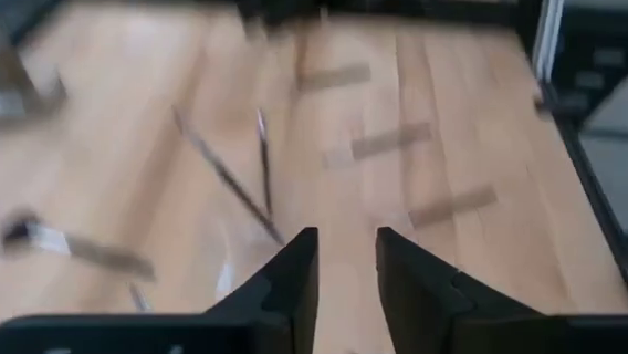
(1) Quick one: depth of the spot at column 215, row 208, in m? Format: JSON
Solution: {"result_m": 0.357}
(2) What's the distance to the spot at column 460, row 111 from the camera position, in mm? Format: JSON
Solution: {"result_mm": 456}
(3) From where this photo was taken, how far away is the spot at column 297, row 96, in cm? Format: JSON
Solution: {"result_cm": 46.1}
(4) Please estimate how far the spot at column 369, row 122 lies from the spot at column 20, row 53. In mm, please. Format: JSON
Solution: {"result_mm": 489}
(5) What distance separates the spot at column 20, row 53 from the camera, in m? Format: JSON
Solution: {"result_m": 0.496}
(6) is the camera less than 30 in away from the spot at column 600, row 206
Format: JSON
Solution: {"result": true}
